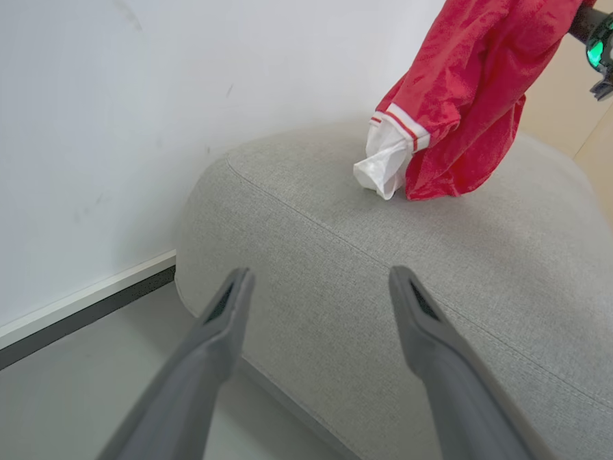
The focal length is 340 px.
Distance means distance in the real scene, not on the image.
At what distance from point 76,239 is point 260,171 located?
277 mm

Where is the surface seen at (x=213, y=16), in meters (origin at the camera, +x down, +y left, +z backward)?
(-0.281, 0.122, -0.449)

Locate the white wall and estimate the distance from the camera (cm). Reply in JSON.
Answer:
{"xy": [45, 125], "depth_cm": 35.4}

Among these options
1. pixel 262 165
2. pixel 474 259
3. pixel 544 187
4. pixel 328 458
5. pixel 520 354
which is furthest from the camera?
pixel 544 187

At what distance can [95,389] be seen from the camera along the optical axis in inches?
17.86

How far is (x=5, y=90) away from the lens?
0.311 metres

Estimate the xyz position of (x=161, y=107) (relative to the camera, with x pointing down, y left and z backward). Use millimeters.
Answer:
(-164, 194, -455)

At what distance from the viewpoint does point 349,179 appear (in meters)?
0.387

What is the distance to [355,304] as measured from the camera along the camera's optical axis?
1.045 ft

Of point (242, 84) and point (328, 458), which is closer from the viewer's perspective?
point (328, 458)

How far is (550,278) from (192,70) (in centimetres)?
50.4

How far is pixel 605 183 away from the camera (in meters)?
1.285

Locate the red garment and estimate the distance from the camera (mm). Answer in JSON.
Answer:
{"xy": [471, 79], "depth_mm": 301}

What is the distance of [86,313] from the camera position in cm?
51.8

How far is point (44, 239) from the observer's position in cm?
41.2

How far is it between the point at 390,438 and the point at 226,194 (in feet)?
1.044

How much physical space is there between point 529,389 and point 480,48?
0.296 metres

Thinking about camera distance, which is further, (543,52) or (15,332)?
(15,332)

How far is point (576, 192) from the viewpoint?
22.73 inches
